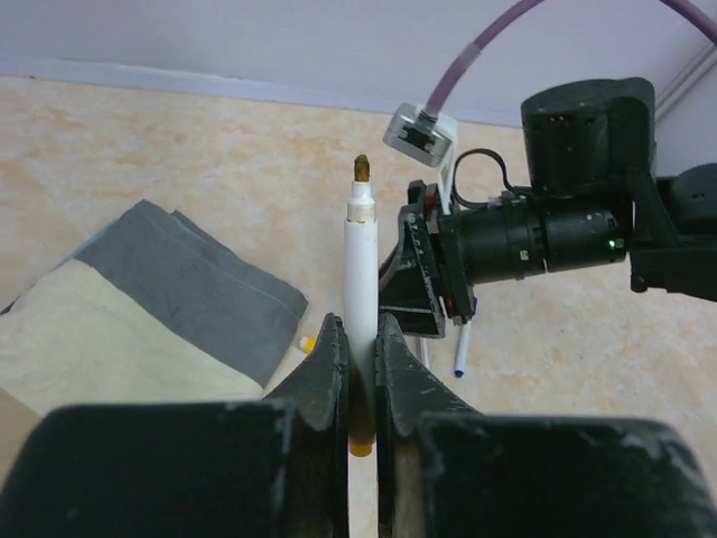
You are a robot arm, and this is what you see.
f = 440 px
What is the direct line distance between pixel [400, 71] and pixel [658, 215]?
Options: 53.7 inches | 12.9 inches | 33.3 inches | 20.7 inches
20.7 inches

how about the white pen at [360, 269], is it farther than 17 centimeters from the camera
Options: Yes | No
No

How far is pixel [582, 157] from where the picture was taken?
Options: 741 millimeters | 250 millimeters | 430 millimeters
250 millimeters

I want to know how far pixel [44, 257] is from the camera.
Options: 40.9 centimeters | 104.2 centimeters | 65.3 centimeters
40.9 centimeters

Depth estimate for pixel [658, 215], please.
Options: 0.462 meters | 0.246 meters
0.246 meters

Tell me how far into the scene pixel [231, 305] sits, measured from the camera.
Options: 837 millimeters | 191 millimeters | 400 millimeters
400 millimeters

